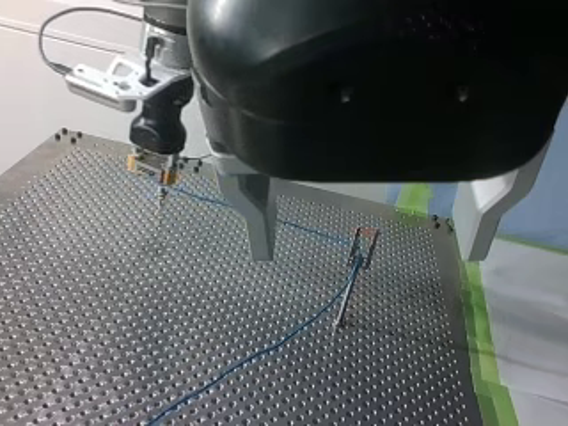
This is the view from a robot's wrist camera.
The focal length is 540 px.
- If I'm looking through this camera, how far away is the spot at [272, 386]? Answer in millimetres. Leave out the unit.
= 660
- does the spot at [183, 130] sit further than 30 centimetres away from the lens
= yes
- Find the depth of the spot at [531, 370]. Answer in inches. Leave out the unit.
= 30.3
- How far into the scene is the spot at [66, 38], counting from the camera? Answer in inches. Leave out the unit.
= 59.4
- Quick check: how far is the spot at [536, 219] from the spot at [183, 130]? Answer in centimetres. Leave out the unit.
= 87.3
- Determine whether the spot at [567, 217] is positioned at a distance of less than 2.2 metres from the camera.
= yes
